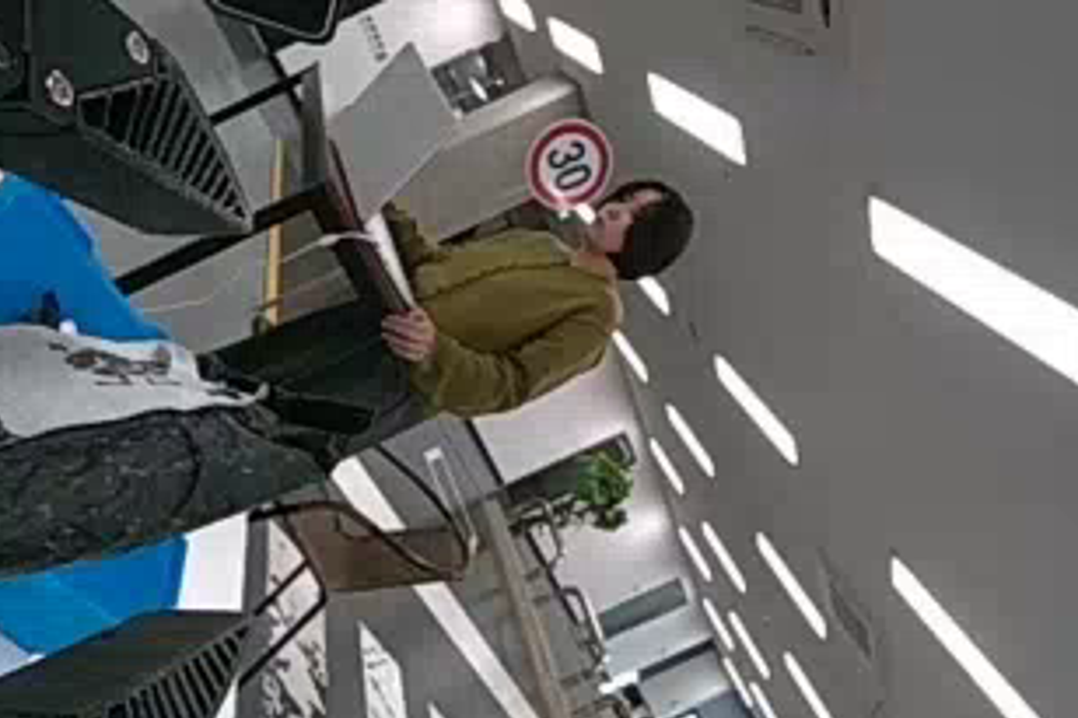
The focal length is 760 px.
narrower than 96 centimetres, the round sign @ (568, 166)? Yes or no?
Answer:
Yes.
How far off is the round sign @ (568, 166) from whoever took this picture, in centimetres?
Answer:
Approximately 387.4 centimetres.
